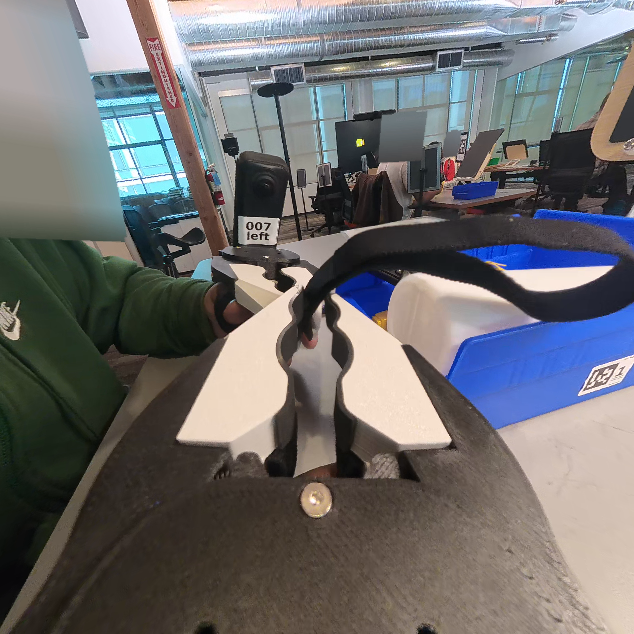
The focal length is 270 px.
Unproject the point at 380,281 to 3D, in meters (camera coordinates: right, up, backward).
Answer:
(0.079, 0.045, -0.334)

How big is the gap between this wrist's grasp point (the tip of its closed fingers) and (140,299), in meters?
0.293

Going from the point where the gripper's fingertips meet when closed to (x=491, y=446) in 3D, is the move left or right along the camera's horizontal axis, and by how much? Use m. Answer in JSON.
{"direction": "right", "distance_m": 0.044}

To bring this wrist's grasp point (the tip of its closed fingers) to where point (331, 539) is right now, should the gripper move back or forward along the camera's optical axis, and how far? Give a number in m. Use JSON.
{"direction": "back", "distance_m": 0.107}

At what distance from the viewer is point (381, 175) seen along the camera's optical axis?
89.22 inches

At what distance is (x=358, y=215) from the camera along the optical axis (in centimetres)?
251.3

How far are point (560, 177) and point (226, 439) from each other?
4.335m

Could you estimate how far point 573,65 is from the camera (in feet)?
16.376

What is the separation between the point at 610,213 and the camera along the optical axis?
303.3 cm

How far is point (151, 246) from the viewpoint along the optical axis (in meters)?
4.166

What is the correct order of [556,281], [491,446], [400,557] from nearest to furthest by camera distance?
[400,557] < [491,446] < [556,281]

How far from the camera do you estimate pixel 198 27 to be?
3443mm

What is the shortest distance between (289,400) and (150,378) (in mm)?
314

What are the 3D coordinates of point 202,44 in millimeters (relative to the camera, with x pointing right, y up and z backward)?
(-1670, 3979, -3883)

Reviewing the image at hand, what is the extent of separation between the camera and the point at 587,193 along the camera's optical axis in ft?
9.804

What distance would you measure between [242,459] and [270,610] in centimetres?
2.6

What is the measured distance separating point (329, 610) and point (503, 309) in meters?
0.160

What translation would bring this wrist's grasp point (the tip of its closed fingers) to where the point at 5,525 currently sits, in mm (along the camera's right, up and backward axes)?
(-216, -161, -34)

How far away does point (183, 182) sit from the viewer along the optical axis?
479.4 centimetres

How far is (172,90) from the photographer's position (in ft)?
7.642

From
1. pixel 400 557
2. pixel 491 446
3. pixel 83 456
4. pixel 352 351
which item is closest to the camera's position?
pixel 400 557

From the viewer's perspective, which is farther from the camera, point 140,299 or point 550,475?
point 140,299

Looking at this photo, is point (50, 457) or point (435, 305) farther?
point (50, 457)

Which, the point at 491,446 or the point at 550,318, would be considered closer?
the point at 491,446

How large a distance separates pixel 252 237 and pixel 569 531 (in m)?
0.306

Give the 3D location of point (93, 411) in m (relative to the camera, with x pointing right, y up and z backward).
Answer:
(-0.231, -0.098, -0.275)

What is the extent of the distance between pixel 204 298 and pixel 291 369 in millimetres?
134
